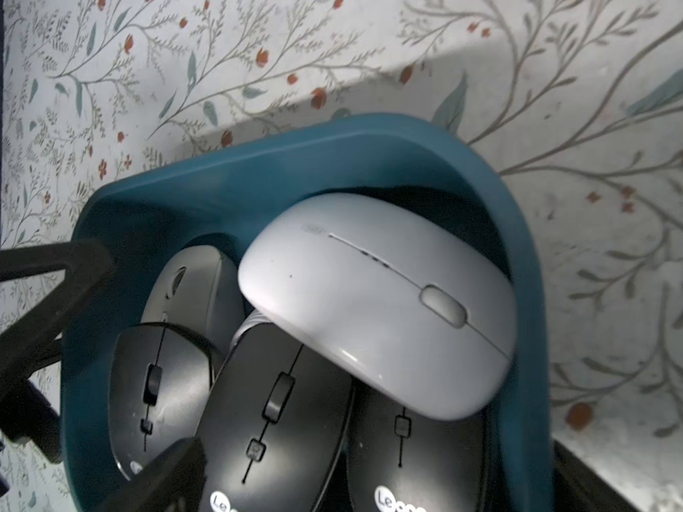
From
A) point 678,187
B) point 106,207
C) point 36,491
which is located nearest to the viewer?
point 678,187

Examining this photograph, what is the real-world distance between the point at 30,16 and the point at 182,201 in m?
0.498

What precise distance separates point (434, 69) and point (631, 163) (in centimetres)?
8.8

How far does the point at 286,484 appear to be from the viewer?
119 millimetres

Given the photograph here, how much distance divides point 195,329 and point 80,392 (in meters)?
0.074

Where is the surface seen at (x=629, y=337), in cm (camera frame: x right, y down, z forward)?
(10.0, 2.6, 11.0)

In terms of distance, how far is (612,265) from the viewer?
113mm

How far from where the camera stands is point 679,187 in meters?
0.104

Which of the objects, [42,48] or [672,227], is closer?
[672,227]

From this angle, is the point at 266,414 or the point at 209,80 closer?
the point at 266,414

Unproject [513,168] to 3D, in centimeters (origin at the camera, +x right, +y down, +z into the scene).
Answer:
(7.0, -3.3, 13.4)

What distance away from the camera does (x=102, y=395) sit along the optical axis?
0.636ft

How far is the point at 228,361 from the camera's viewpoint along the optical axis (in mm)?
137

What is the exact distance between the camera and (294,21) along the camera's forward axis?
0.682 feet

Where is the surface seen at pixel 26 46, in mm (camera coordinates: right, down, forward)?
(-400, -250, 479)

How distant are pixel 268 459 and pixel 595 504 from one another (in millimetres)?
98

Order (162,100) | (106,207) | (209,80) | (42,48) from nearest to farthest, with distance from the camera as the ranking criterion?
(106,207) → (209,80) → (162,100) → (42,48)

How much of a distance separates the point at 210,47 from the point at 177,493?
260mm

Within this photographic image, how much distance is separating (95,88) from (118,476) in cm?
33.5

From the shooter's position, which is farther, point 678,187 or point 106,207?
point 106,207

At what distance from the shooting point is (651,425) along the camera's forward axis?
0.105m

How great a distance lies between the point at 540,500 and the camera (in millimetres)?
68

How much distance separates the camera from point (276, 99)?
21.4 centimetres
